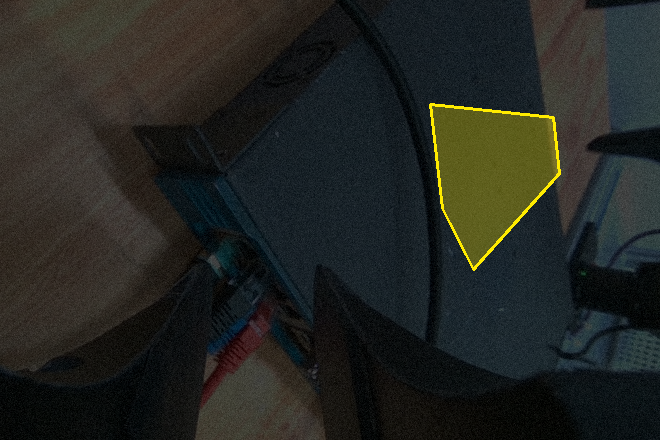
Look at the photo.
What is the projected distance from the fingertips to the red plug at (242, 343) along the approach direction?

1.0 cm

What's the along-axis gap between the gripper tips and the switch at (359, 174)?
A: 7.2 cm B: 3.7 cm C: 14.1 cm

A

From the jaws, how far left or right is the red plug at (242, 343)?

Left: 0.9 cm

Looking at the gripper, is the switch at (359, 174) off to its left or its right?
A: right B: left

A

